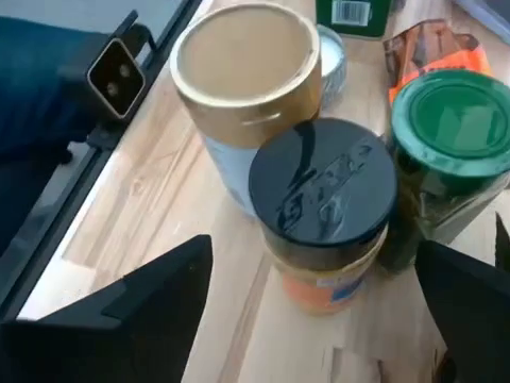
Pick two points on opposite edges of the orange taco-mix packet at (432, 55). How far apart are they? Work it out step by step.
True span ≈ 6.9 cm
Edge pixels: (387, 68), (478, 42)
Span in the image = √((478 - 387)² + (68 - 42)²) = 95 px
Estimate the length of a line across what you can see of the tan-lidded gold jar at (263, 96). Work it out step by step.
True span ≈ 5.4 cm
Edge pixels: (199, 129), (320, 68)
Span in the image = √((320 - 199)² + (129 - 68)²) = 136 px
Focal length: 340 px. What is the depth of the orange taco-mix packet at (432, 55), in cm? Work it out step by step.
Distance = focal length · true span / span in the image = 340 · 6.9 / 95 = 24.7 cm
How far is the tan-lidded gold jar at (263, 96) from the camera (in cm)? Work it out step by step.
Distance = focal length · true span / span in the image = 340 · 5.4 / 136 = 13.5 cm
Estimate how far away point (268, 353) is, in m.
0.183
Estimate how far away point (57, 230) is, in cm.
22.9
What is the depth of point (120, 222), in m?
0.227
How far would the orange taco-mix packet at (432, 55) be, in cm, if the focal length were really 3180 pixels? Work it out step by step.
Distance = focal length · true span / span in the image = 3180 · 6.9 / 95 = 231.0 cm
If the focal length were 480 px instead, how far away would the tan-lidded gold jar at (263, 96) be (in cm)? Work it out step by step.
Distance = focal length · true span / span in the image = 480 · 5.4 / 136 = 19.1 cm
